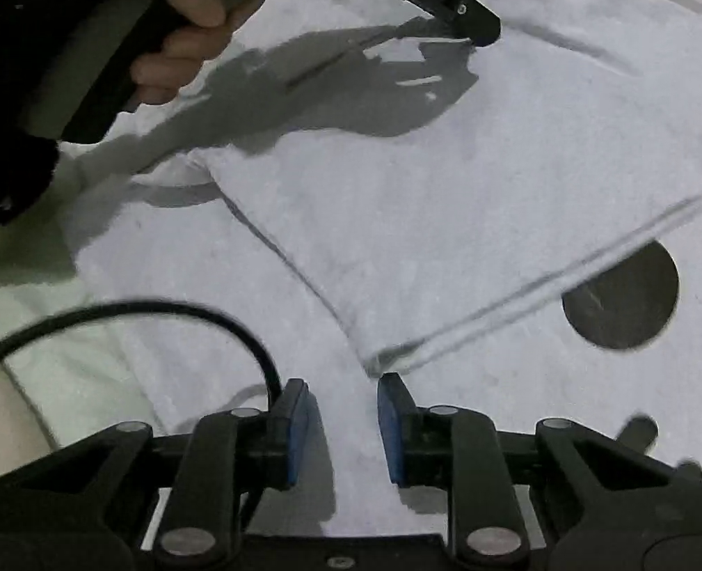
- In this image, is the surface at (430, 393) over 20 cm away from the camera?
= No.
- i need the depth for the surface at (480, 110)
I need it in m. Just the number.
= 0.222
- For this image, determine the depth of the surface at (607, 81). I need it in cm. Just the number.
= 21.5
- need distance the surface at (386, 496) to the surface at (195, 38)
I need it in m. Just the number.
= 0.182
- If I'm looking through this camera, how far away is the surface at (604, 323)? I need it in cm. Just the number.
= 16.1
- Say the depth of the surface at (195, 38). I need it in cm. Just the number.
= 18.5
